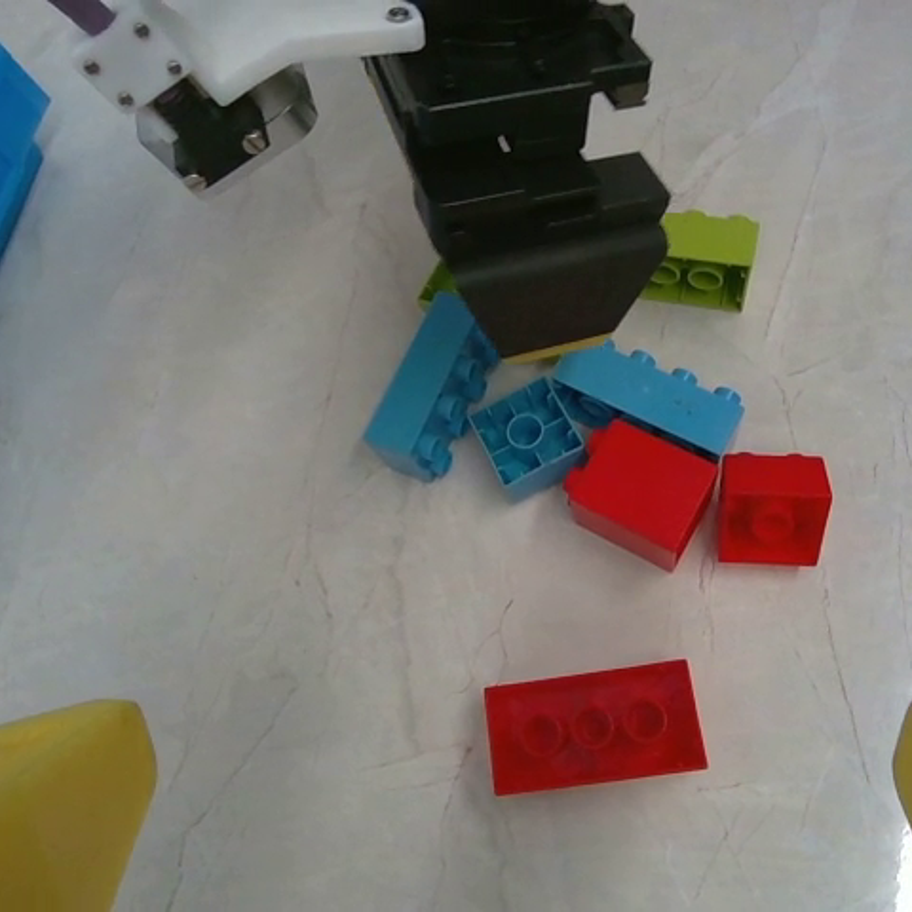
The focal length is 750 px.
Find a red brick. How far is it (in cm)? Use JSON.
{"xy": [595, 726], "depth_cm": 22.5}
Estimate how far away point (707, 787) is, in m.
0.233
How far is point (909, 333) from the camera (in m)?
0.276
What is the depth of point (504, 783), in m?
0.222
